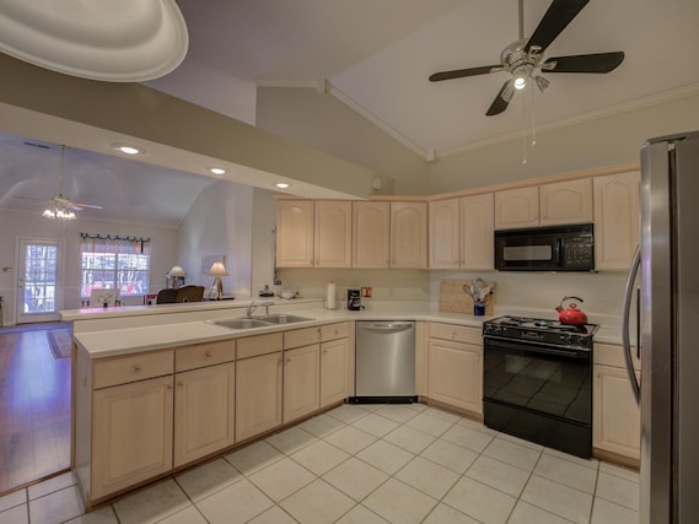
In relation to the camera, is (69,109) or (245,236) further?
(245,236)

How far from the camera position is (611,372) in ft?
7.59

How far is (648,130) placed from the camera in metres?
2.90

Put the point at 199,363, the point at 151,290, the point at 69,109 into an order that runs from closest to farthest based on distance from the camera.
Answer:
the point at 69,109
the point at 199,363
the point at 151,290

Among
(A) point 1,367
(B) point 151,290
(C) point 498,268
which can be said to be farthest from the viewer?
(B) point 151,290

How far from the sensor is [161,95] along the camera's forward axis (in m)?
1.96

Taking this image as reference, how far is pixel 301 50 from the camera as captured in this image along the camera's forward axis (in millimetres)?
2894

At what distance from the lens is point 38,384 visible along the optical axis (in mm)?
3532

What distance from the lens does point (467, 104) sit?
130 inches

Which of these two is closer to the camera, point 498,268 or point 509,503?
point 509,503

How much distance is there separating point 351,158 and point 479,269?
1955 mm

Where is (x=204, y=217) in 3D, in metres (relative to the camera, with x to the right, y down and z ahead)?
(-3.29, -1.00, 7.11)

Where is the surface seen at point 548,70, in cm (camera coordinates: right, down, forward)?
(126, -122, 205)

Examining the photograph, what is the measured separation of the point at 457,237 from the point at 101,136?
311 cm

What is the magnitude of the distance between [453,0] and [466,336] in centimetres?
262

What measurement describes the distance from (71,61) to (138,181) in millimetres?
7162

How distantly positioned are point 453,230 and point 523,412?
1.81m

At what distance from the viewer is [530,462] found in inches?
91.2

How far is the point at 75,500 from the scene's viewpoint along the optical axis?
1804 millimetres

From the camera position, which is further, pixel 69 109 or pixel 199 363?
pixel 199 363

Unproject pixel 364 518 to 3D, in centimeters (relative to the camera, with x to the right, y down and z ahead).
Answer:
(8, 141, 175)

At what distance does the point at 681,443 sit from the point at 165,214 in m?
9.50

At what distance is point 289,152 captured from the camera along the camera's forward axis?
8.93ft
